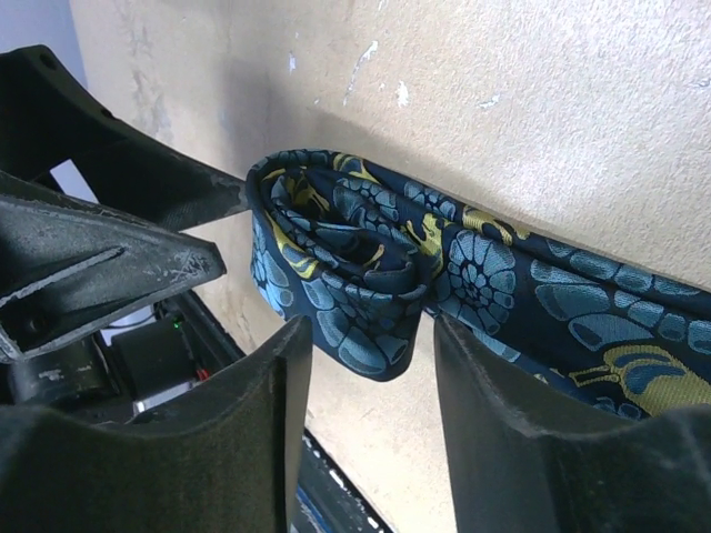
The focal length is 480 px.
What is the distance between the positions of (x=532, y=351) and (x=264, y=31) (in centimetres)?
18.2

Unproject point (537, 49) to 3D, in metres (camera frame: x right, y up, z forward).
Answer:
(0.047, 0.056, 0.123)

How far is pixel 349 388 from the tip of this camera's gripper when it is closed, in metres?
0.120

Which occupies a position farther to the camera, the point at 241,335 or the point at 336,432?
the point at 241,335

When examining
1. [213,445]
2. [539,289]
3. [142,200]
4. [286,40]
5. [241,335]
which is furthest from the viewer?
[241,335]

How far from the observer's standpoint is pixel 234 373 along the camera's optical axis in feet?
0.317

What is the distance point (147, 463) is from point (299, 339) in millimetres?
76

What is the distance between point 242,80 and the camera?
0.253m

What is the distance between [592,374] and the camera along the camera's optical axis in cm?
12.6

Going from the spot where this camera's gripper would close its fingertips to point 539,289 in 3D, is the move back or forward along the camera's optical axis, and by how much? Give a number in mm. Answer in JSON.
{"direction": "back", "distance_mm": 19}

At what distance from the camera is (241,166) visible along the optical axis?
28.3 cm

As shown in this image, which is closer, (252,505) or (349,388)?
(252,505)

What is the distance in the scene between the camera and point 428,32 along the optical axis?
0.489 feet

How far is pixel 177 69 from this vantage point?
1.042 ft

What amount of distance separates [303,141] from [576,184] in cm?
13.3

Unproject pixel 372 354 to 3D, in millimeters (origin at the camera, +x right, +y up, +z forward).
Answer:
(5, -27, 149)

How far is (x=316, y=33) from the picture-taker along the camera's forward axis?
193 millimetres

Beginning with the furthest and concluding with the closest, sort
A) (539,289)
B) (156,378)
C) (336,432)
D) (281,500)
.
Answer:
(156,378)
(336,432)
(539,289)
(281,500)

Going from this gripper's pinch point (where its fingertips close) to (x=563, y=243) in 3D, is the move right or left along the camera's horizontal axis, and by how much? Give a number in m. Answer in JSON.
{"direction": "right", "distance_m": 0.052}

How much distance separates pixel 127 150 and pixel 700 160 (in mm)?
227

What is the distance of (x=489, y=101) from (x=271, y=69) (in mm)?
125

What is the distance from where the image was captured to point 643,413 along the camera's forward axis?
0.116 m

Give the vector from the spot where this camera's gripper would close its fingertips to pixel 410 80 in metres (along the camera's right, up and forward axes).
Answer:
(0.013, 0.080, 0.012)

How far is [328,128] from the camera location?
8.08 inches

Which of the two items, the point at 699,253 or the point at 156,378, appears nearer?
the point at 699,253

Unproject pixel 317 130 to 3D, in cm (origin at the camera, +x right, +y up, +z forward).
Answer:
(-1.7, 5.9, 21.3)

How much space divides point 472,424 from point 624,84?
0.280 ft
